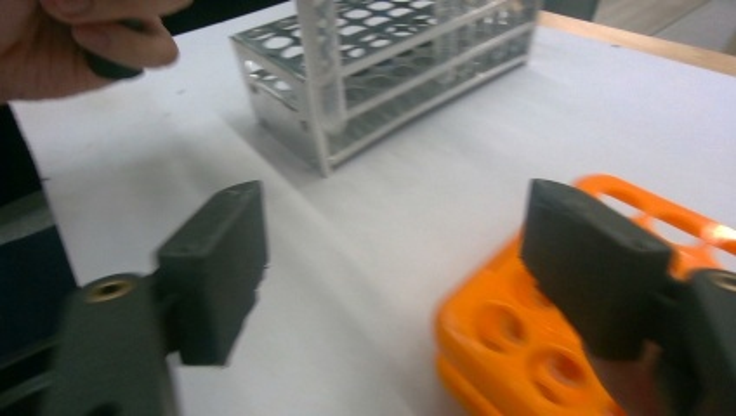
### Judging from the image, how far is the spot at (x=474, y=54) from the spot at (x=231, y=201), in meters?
0.277 meters

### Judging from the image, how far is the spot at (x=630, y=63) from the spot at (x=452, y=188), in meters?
0.255 meters

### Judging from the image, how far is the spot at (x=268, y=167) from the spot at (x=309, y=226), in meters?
0.071 meters

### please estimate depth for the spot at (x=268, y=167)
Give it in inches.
11.0 inches

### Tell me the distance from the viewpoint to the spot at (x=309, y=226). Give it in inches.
9.3 inches

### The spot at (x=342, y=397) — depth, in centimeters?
16.4 centimeters

